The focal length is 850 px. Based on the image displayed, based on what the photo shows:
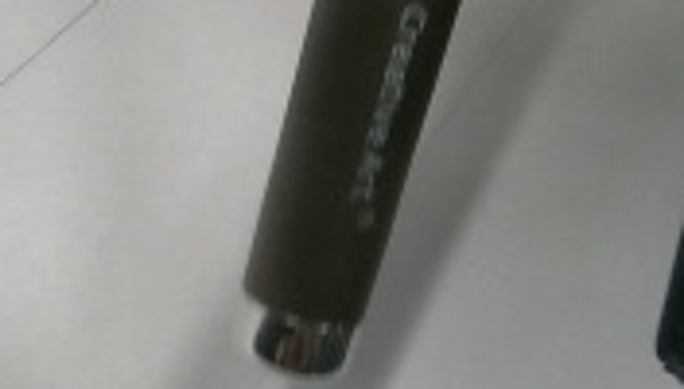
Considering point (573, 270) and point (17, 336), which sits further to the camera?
point (573, 270)

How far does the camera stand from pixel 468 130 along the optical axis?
23.4 cm

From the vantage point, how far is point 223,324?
0.605 feet

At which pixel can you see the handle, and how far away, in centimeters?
(363, 99), 10.6 centimeters

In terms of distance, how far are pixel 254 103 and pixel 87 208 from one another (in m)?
0.053

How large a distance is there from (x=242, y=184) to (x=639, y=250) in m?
0.105

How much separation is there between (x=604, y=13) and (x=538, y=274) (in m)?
0.099

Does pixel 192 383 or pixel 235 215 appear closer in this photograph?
pixel 192 383

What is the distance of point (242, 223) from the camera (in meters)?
0.200

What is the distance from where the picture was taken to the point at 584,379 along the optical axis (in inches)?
8.00

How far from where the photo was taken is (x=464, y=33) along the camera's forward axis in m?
0.253

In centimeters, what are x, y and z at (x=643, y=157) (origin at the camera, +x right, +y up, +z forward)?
(8.2, 0.9, 24.6)

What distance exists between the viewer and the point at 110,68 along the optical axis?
212mm

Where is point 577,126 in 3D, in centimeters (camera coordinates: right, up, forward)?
(6.4, 1.8, 24.6)

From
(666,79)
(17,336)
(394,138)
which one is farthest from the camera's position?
(666,79)

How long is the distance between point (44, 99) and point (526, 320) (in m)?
0.128

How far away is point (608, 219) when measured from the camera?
0.231 meters

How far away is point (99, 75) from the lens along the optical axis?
21.0 centimetres
